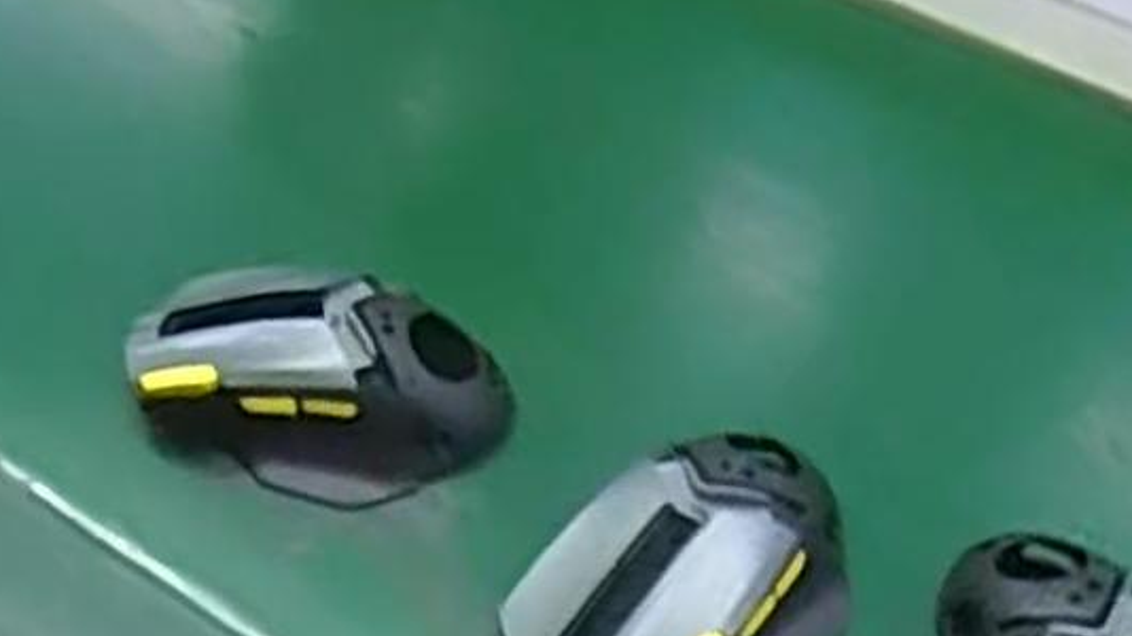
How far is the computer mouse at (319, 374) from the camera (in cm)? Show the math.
Edge pixels: (148, 309), (489, 455)
Actual size ≈ 11.9 cm
Size in the image = √((489 − 148)² + (455 − 309)²) = 371 px
Focal length ≈ 1650 px
Depth = focal length × actual size / size in the image = 1650 × 11.9 / 371 = 52.9 cm
